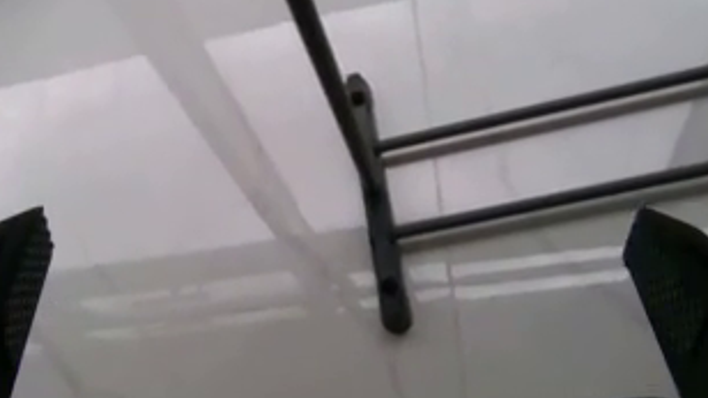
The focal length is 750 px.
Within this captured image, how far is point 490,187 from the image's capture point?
1.078 meters

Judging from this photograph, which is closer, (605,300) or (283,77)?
(605,300)

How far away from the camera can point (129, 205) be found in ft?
3.802

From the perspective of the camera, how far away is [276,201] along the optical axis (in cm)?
112.2

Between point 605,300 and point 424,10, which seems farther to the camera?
point 424,10

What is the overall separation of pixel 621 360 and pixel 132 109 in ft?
2.743

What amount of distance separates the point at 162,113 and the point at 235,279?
1.089ft

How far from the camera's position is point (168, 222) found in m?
1.135

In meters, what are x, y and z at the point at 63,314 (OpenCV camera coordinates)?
(-0.448, 0.177, 1.094)

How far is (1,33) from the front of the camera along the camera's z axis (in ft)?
4.477

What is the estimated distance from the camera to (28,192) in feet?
3.926

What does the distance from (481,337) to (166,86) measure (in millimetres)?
659

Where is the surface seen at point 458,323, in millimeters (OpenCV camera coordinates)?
(131, 166, 999)

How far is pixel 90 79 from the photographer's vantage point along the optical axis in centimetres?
128.1

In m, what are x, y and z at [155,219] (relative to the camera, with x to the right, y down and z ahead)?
(-0.314, 0.034, 1.140)

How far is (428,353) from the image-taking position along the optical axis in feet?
3.245

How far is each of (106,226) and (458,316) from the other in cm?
55.9

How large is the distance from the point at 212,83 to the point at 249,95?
0.234ft

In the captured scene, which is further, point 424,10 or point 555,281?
point 424,10

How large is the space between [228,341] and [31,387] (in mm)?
312

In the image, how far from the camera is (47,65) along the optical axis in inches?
51.64
